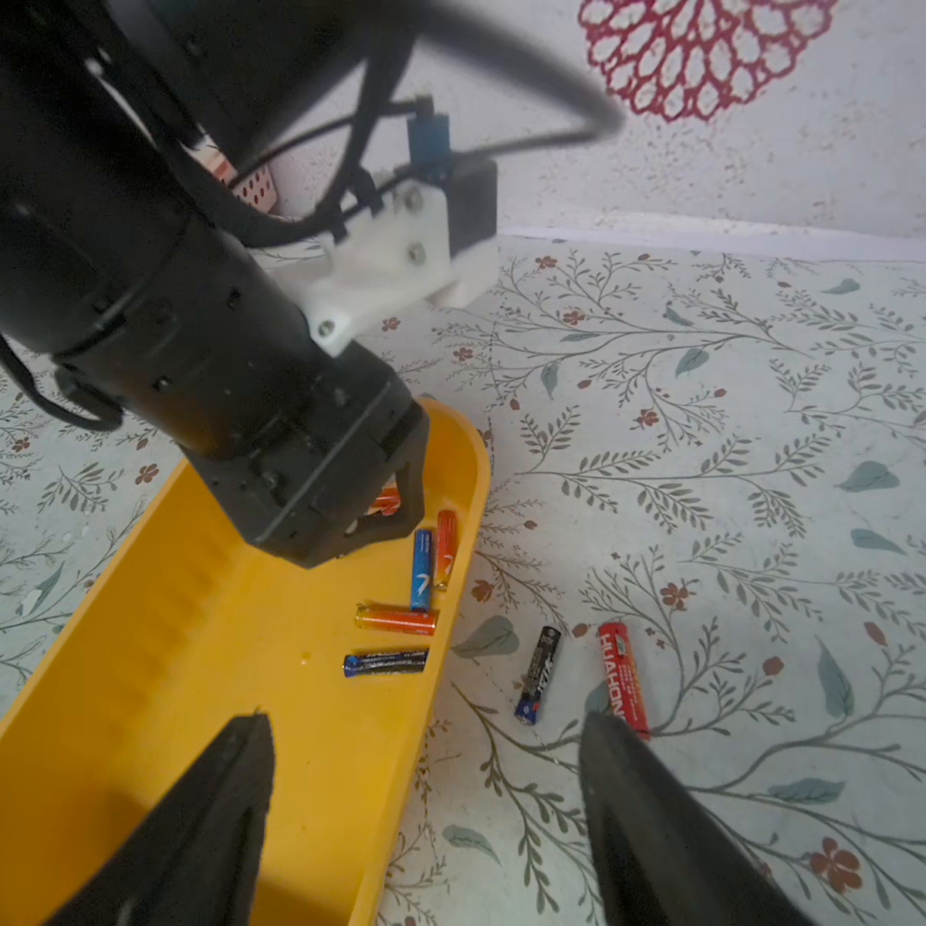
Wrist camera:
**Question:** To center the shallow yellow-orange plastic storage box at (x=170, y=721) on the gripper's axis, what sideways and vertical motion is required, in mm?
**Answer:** Left 129 mm, down 140 mm.

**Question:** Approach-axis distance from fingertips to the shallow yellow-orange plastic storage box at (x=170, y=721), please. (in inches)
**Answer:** 4.4 in.

